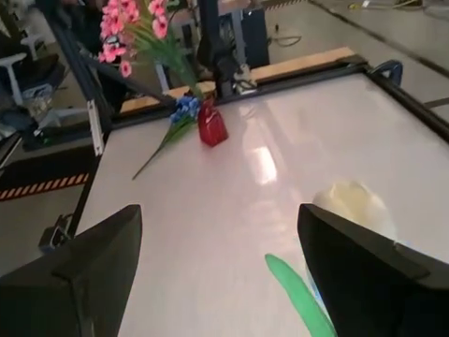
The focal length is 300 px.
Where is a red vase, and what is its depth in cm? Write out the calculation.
Pixel: (210, 123)
Endpoints: (202, 103), (216, 143)
Span in pixels = sqrt((216 - 202)^2 + (143 - 103)^2) = 42 px
True span: about 9.8 cm
Depth = focal length * true span / span in pixels = 300 * 9.8 / 42 = 70.0 cm
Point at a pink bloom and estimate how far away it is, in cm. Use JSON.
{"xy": [159, 24], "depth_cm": 51.9}
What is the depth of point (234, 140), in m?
0.71
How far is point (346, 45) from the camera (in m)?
2.79
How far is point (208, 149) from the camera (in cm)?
71.0
